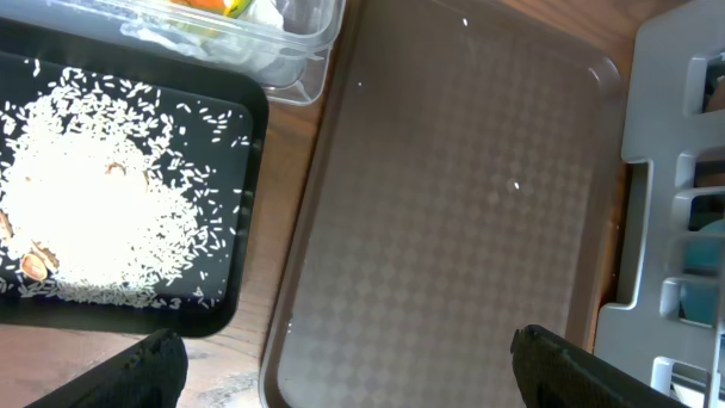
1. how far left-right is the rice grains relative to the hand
Left 7.4 in.
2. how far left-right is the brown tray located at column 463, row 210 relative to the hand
Right 4.3 in.
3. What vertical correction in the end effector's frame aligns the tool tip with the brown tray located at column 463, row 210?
Down 3.4 in.
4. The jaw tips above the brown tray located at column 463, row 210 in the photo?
No.
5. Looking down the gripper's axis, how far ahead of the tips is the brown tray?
10.0 in.
